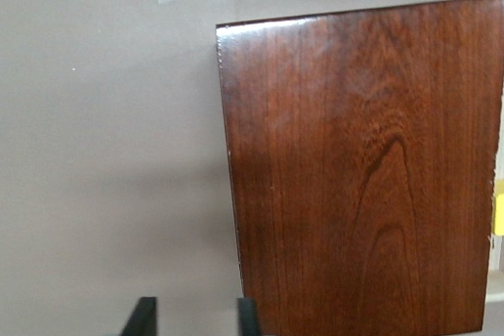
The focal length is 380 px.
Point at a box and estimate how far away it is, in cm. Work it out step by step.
Location: (363, 163)
Opposite edges: (232, 190), (494, 163)
Apparent span = √((494 - 232)² + (190 - 163)²) = 263 px
Physical span ≈ 25.4 cm
Distance from the camera = focal length · physical span / apparent span = 380 · 25.4 / 263 = 36.7 cm
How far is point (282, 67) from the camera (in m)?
0.333
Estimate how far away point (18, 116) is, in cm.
54.3
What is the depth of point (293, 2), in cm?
51.4
